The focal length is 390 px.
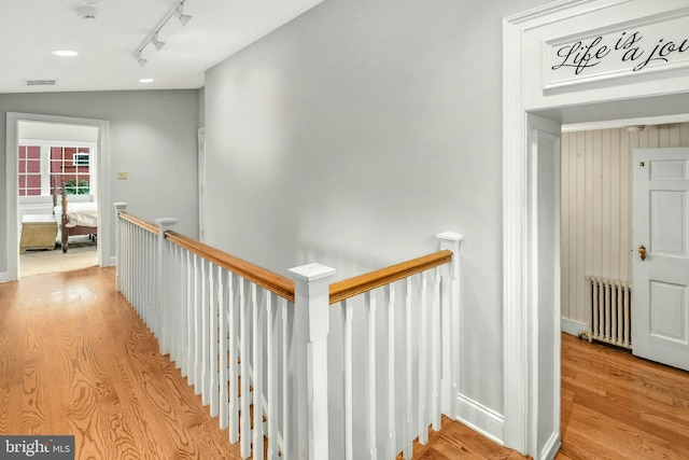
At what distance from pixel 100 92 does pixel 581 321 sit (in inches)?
261

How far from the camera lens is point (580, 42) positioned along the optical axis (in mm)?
1621

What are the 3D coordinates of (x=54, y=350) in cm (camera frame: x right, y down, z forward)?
(-211, 88, 284)

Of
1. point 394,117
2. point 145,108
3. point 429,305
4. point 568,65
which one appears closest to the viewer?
point 568,65

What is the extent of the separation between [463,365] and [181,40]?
11.9 ft

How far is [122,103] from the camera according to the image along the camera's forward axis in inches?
220

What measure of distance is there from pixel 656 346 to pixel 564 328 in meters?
0.81

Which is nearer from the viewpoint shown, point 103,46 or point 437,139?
point 437,139

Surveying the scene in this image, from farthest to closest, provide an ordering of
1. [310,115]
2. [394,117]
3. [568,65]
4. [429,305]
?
1. [310,115]
2. [394,117]
3. [429,305]
4. [568,65]

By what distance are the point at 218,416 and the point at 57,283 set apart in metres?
3.91

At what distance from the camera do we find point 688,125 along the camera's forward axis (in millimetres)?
3205

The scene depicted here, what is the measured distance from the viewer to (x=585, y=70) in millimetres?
1610

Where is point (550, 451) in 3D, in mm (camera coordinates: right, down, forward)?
(1060, 1140, 2008)

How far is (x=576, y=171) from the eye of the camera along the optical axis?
394 cm

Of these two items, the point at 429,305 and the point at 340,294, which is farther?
the point at 429,305

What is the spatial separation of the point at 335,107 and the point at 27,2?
2.03 meters

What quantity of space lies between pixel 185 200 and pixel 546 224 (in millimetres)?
5517

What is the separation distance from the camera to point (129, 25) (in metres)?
3.02

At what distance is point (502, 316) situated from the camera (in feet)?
6.53

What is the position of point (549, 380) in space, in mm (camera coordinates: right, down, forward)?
(1082, 795, 2061)

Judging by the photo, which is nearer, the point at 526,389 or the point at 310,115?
the point at 526,389

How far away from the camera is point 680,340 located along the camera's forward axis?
318cm

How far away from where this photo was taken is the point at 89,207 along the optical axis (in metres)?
8.06
